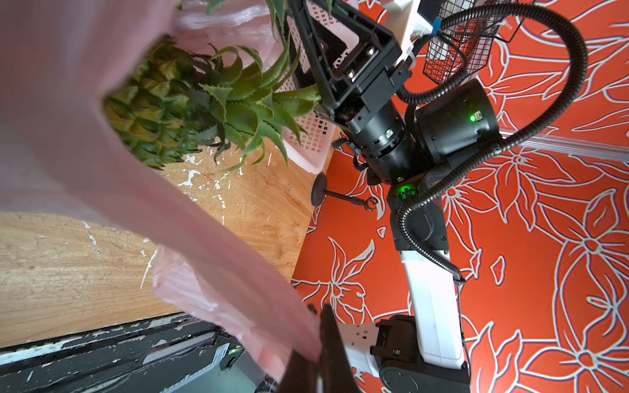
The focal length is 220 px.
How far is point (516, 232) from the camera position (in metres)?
0.694

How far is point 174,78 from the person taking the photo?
0.463 feet

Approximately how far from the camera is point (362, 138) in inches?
7.99

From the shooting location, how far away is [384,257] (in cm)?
78.3

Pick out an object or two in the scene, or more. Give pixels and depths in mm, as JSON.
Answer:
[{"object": "pineapple", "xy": [150, 112], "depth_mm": 139}]

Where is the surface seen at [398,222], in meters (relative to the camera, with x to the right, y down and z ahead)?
(0.085, 0.032, 0.234)

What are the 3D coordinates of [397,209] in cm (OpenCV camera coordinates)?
(8.4, 1.9, 23.3)

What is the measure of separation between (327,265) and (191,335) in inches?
20.16

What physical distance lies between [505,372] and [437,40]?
2.682 ft

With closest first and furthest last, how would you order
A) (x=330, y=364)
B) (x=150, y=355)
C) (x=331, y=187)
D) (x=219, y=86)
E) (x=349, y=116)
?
(x=330, y=364) < (x=219, y=86) < (x=349, y=116) < (x=150, y=355) < (x=331, y=187)

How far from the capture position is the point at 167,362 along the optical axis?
0.348 meters

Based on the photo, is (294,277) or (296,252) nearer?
(296,252)

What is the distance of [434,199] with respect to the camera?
0.225 meters

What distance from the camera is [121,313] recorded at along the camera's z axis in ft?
0.888

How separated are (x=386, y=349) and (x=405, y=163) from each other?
243 millimetres

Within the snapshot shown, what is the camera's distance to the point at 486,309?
2.149 feet

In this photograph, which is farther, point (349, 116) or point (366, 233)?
point (366, 233)

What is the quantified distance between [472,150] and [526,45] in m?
0.546
